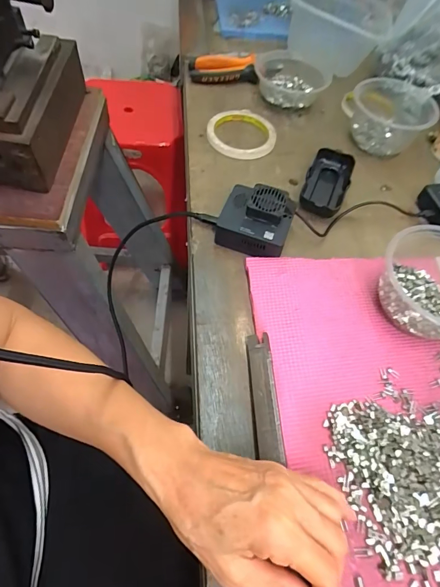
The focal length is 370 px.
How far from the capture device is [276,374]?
0.335 metres

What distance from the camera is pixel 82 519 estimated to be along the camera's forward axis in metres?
0.438

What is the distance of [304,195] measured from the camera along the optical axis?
45.1 centimetres

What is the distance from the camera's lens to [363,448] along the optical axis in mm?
302

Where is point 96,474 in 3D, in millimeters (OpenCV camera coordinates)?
(-153, 224, 454)

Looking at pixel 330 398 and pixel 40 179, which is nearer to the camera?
pixel 330 398

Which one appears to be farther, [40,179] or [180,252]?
[180,252]

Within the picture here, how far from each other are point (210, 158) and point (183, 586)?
544 millimetres

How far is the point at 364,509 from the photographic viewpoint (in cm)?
28.2

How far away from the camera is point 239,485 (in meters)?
0.233

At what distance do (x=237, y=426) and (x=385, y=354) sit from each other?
16.0 centimetres

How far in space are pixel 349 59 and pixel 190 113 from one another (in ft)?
0.964

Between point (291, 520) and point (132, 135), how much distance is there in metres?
1.019

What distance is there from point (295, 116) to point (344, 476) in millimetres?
492

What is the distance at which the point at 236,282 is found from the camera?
0.400 meters

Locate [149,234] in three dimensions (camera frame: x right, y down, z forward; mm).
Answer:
(-183, -155, 952)

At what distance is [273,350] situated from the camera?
0.345 m

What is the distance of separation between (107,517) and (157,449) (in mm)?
268

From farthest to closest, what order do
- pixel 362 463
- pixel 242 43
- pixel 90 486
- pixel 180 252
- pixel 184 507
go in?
1. pixel 180 252
2. pixel 242 43
3. pixel 90 486
4. pixel 362 463
5. pixel 184 507

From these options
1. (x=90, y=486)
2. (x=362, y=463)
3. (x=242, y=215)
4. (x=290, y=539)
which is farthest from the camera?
(x=90, y=486)

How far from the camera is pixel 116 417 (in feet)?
0.883

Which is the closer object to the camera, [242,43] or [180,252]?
[242,43]

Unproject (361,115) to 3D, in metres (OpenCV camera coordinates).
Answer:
(0.207, -0.261, 0.537)
